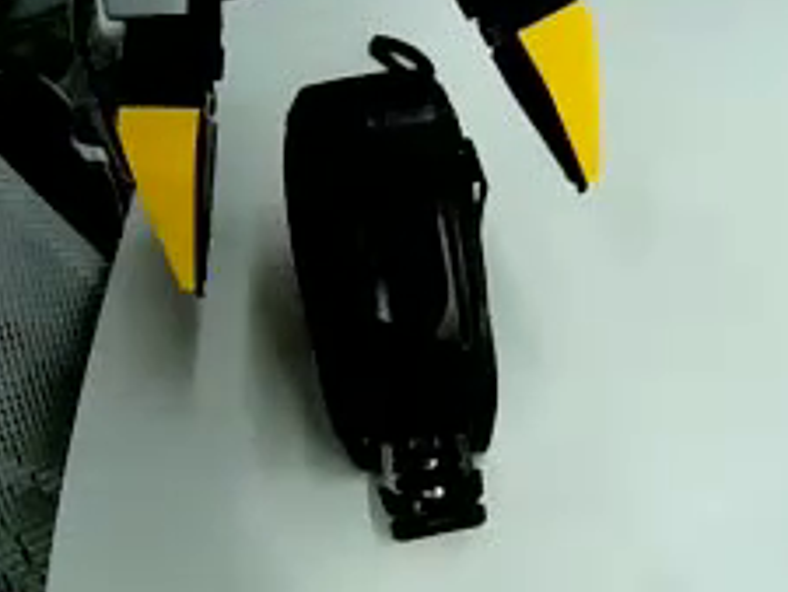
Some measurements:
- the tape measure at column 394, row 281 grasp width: 4.6 cm.
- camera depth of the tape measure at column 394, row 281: 16.6 cm.
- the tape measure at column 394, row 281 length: 11.7 cm.
